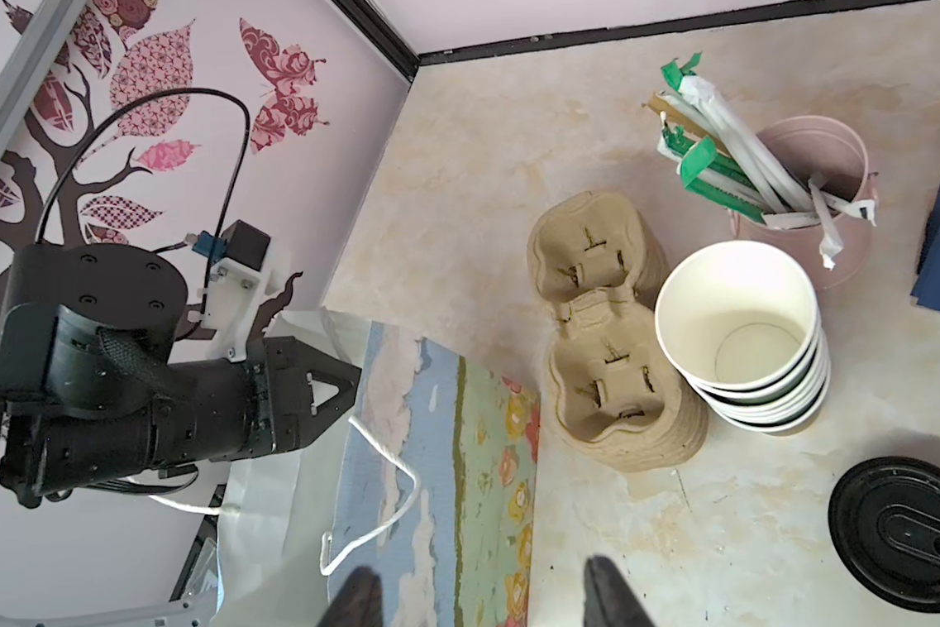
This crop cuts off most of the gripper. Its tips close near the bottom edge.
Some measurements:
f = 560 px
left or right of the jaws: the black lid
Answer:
Right
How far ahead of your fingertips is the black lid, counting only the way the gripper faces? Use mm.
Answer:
212 mm
